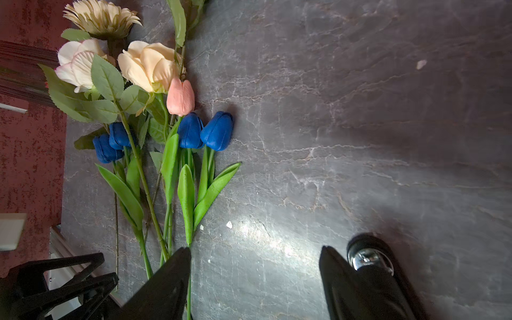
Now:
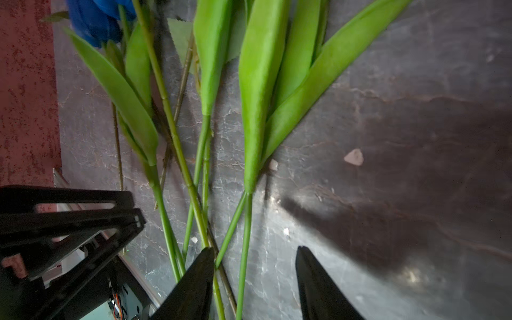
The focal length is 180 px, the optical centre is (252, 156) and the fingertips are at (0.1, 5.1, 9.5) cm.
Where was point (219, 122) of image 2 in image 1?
[176, 204]
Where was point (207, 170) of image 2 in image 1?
[170, 230]
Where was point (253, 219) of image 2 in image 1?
[194, 256]
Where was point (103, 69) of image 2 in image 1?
[114, 180]
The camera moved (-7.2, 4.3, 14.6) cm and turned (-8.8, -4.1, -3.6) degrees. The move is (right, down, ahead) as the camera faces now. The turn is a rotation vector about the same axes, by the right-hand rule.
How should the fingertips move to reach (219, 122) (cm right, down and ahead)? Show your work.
Same point in image 1: (176, 204)
Lens distortion: small, but non-square pixels can throw off triangulation
Depth by eye: about 14.3 cm
Right of the camera = (x - centre x) * depth / focal length = (219 - 252) * 14.3 / 180 = -2.6 cm
Down from the camera = (y - centre y) * depth / focal length = (122 - 156) * 14.3 / 180 = -2.7 cm
Offset = (right, down, depth) - fingertips = (-2.6, -2.7, 14.3) - (0.1, 5.1, 9.5) = (-2.7, -7.8, 4.8) cm
Between the fingers? no
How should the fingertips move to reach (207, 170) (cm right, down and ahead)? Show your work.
Same point in image 1: (170, 230)
Lens distortion: small, but non-square pixels can throw off triangulation
Depth by eye: about 14.3 cm
Right of the camera = (x - centre x) * depth / focal length = (207 - 252) * 14.3 / 180 = -3.6 cm
Down from the camera = (y - centre y) * depth / focal length = (170 - 156) * 14.3 / 180 = 1.1 cm
Offset = (right, down, depth) - fingertips = (-3.6, 1.1, 14.3) - (0.1, 5.1, 9.5) = (-3.7, -4.0, 4.8) cm
Between the fingers? no
